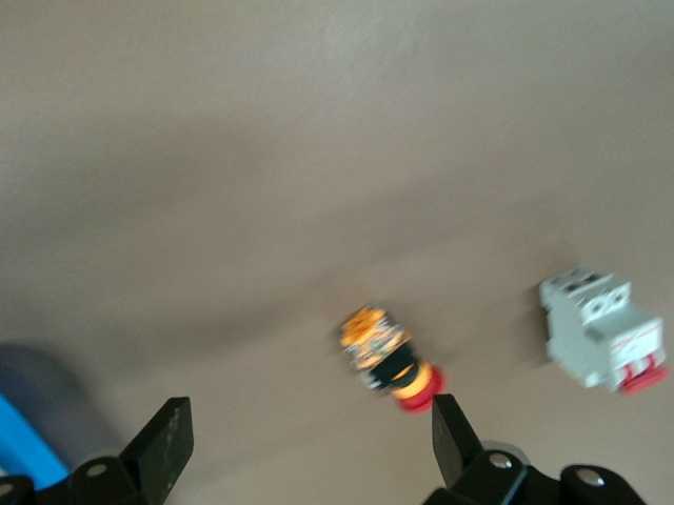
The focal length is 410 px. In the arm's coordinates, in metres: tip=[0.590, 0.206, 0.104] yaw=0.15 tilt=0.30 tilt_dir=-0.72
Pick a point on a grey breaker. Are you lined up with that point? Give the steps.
Grey breaker: at (602, 328)
Going straight down, the gripper lands at: (287, 292)
Error right in the image ≈ 0.203 m
Error up in the image ≈ -0.028 m
Image right, in the arm's axes = (cos(yaw), sin(yaw)) = (cos(0.15), sin(0.15)) = (0.989, 0.149)
Image up, in the arm's axes = (-sin(yaw), cos(yaw)) = (-0.149, 0.989)
Move = error right × image right + error up × image up = 0.203 × (0.989, 0.149) + (-0.028) × (-0.149, 0.989) = (0.205, 0.003) m
Goal = tip + move = (0.590, 0.206) + (0.205, 0.003) = (0.795, 0.209) m
Distance to move = √(0.205² + 0.003²) = 0.205 m
Lined up (within 0.02 m)? 0.205 ≥ 0.02, so no
